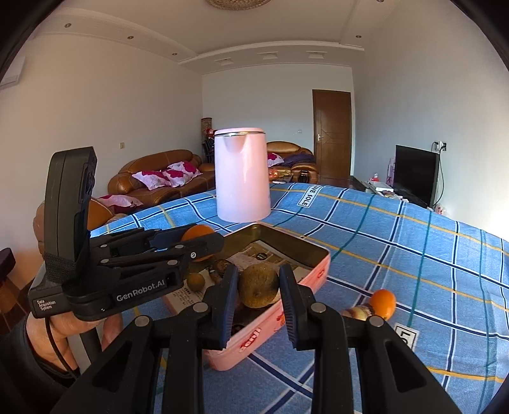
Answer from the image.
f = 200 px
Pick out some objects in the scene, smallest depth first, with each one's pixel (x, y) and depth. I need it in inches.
1. orange fruit: [383, 302], 6.9 in
2. orange fruit: [196, 231], 7.4 in
3. pink metal tin box: [310, 262], 11.0 in
4. pink electric kettle: [242, 190], 17.1 in
5. pink and white pillow: [119, 203], 48.9 in
6. brown leather sofa: [123, 183], 77.5 in
7. pink and white pillow: [187, 167], 114.1 in
8. brown leather sofa: [309, 172], 128.1 in
9. pink and white pillow: [273, 159], 138.2 in
10. brown wooden door: [332, 109], 142.6 in

